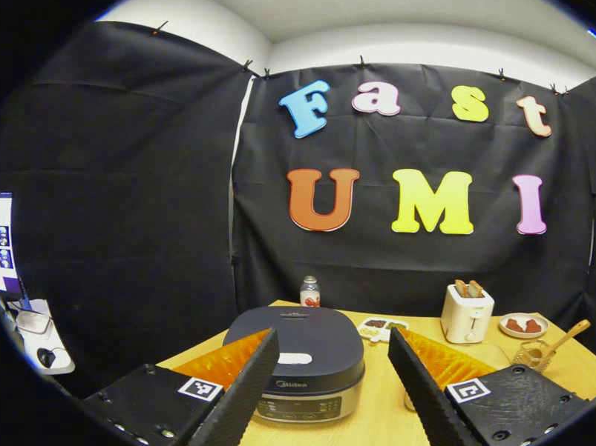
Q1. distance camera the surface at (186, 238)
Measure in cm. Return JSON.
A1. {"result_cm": 92.5}

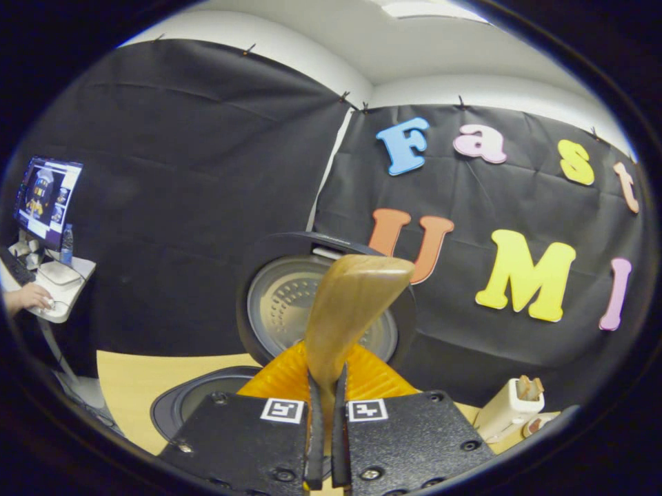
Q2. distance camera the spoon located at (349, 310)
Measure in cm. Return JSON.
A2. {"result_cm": 8.9}

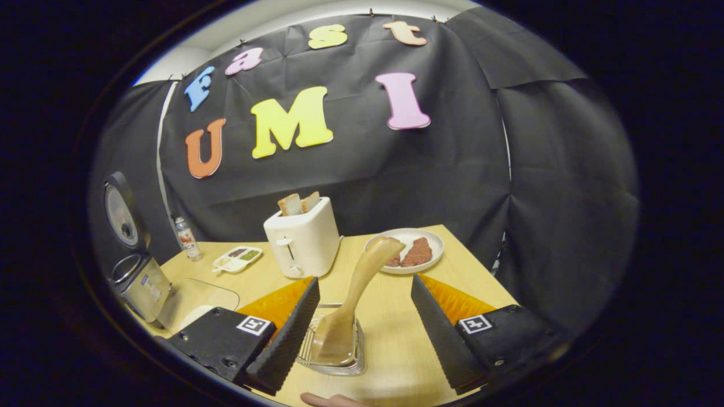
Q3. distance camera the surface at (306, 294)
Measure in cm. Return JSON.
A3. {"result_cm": 11.4}

